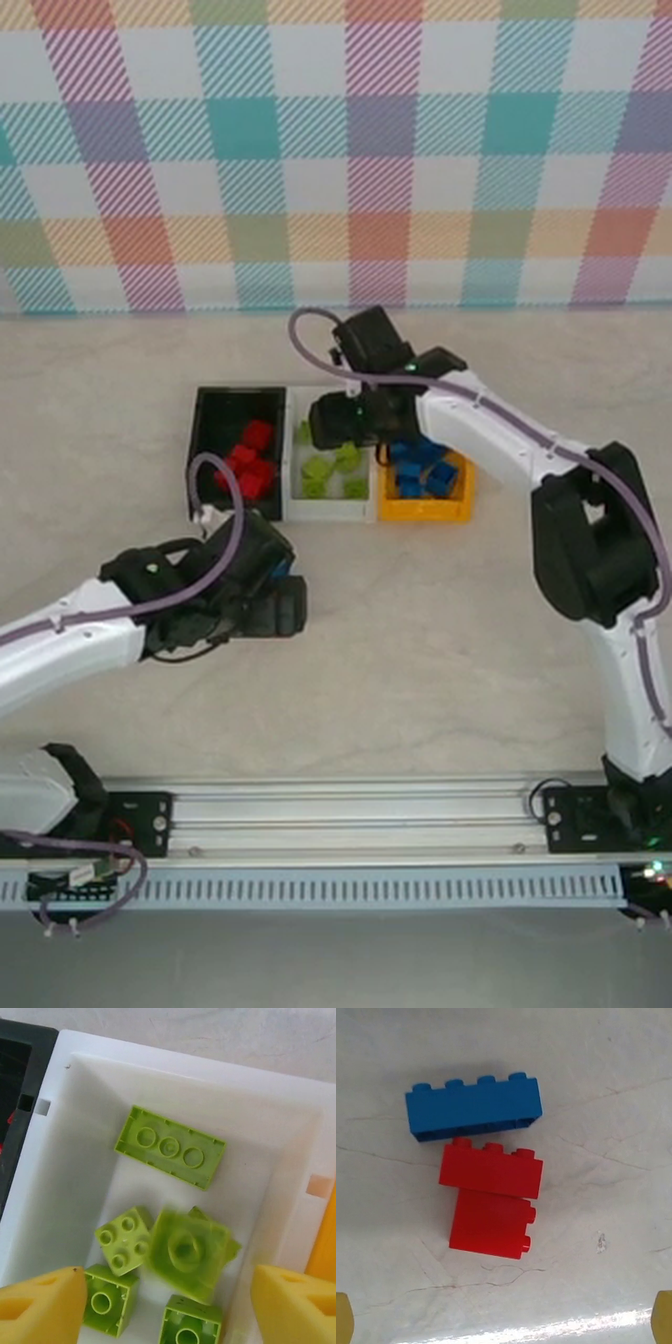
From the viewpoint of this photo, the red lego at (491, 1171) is 158 mm away.
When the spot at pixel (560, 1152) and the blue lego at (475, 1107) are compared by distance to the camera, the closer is the blue lego at (475, 1107).
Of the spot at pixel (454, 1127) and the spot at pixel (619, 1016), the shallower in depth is the spot at pixel (454, 1127).
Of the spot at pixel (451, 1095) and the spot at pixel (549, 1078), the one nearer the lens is the spot at pixel (451, 1095).
